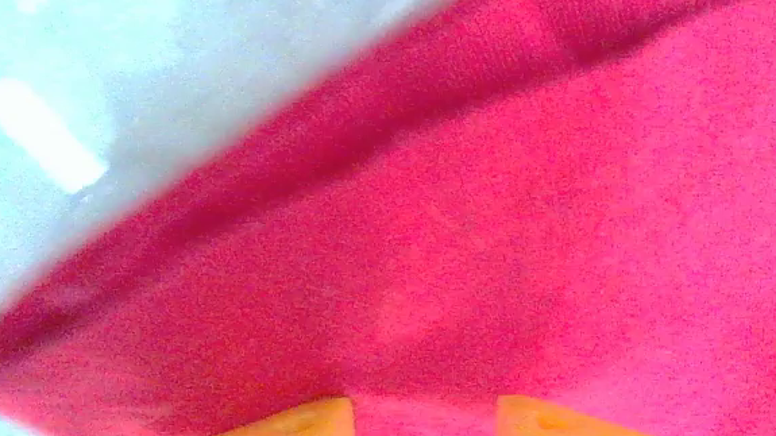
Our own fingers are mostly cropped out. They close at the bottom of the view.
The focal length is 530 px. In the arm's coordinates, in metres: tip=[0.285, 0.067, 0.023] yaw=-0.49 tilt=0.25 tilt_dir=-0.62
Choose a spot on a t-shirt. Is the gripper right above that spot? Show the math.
T-shirt: pixel (536, 235)
Where the gripper would land: (418, 405)
Error right in the image: about 0.022 m
Error up in the image: about 0.032 m
Image right, in the arm's axes = (cos(yaw), sin(yaw)) = (cos(-0.49), sin(-0.49)) = (0.882, -0.471)
Image up, in the arm's axes = (-sin(yaw), cos(yaw)) = (0.471, 0.882)
Move = error right * image right + error up * image up = 0.022 * (0.882, -0.471) + 0.032 * (0.471, 0.882) = (0.034, 0.018) m
New position = tip + move = (0.285, 0.067) + (0.034, 0.018) = (0.319, 0.085) m
Length of the move = sqrt(0.034^2 + 0.018^2) = 0.038 m
Lined up (within 0.02 m)? 0.038 >= 0.02, so no
